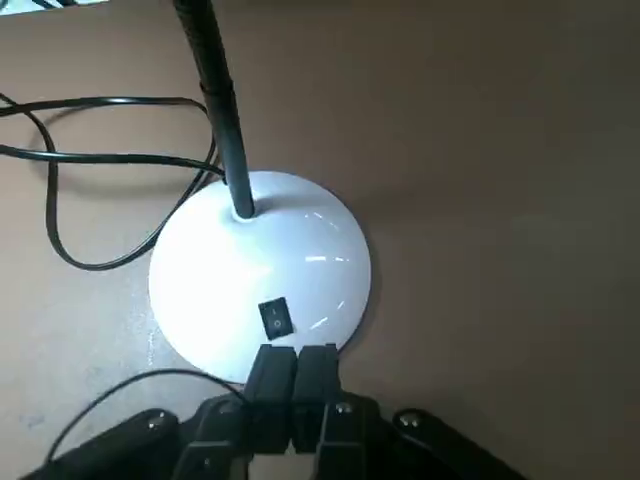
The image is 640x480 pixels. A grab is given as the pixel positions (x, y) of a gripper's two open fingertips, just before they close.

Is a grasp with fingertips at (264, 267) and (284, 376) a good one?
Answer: Yes

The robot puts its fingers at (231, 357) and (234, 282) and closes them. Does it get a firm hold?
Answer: No

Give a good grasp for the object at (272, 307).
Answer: [[247, 328], [309, 310]]

